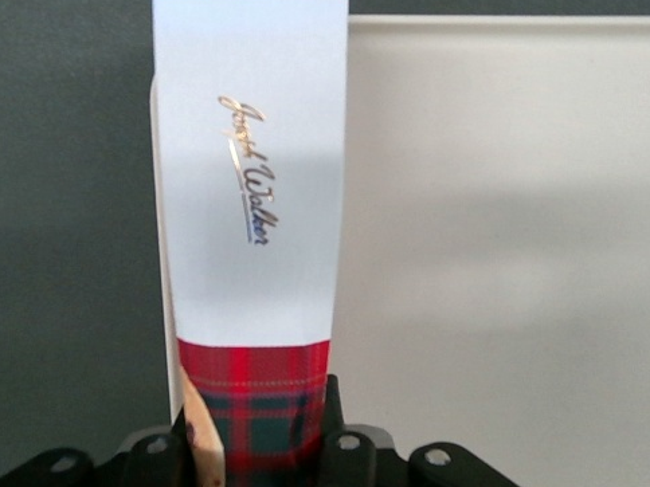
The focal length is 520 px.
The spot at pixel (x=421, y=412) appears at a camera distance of 25.7 centimetres.
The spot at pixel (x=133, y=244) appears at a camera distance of 22.9 centimetres.
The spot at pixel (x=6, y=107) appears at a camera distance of 21.1 centimetres.
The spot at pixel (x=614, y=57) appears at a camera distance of 22.5 centimetres.
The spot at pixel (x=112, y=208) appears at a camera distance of 22.4 centimetres.
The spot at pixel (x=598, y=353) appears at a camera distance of 25.7 centimetres.
